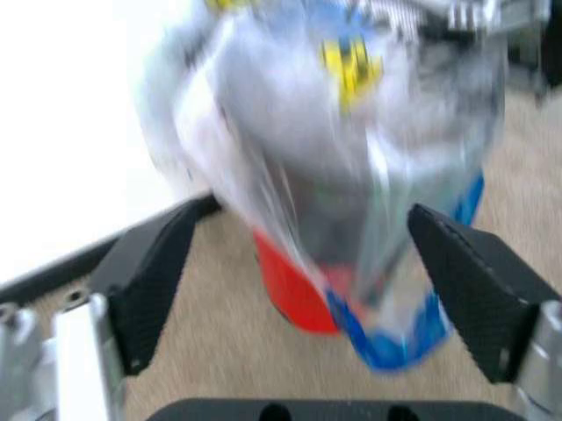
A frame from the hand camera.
From the viewpoint, pixel (241,239) is farther than pixel (113,183) by approximately 11.4 centimetres.
Seen from the camera, pixel (200,17) lies at a depth of 36.0 centimetres.
From where the picture was taken, pixel (206,388) is about 45.8 centimetres away.
A string stretched from pixel (206,388) to pixel (80,160) would measure 33.9 centimetres.
Ranking pixel (138,52) and pixel (80,160) by depth, the farther comes out as pixel (80,160).
The distance from the camera to pixel (84,210) is 49.4 centimetres.
